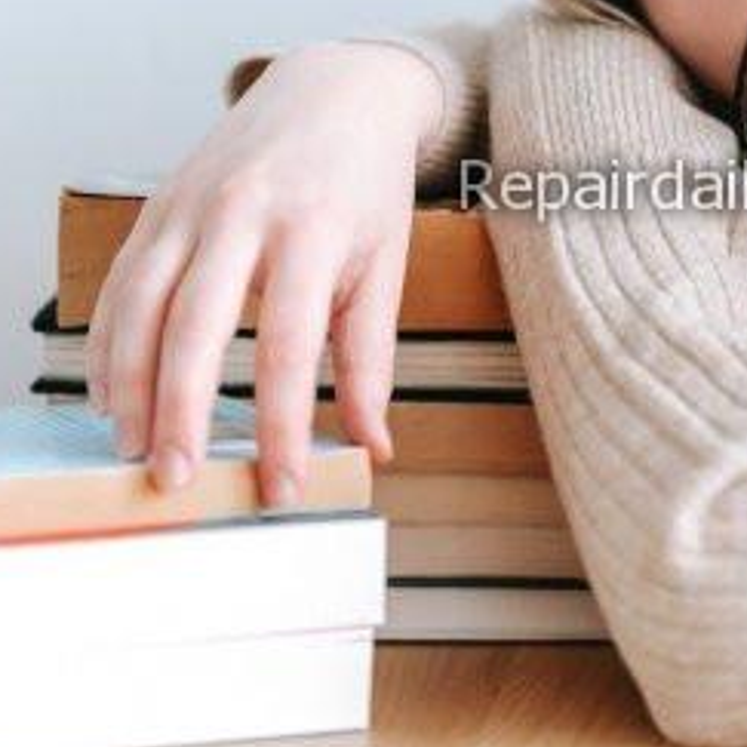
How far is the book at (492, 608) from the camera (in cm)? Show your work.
Edge pixels: (384, 611), (599, 612)
Physical span ~ 9.9 cm
Apparent span = sqrt((599 - 384)**2 + (612 - 611)**2) = 215 px
Focal length ~ 2590 px
Distance from the camera = focal length * physical span / apparent span = 2590 * 9.9 / 215 = 119.3 cm
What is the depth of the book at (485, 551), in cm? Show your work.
Edge pixels: (388, 550), (577, 553)
Physical span ~ 8.7 cm
Apparent span = sqrt((577 - 388)**2 + (553 - 550)**2) = 189 px
Distance from the camera = focal length * physical span / apparent span = 2590 * 8.7 / 189 = 119.2 cm
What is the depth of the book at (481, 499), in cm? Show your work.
Edge pixels: (374, 498), (559, 502)
Physical span ~ 8.5 cm
Apparent span = sqrt((559 - 374)**2 + (502 - 498)**2) = 185 px
Distance from the camera = focal length * physical span / apparent span = 2590 * 8.5 / 185 = 119.0 cm
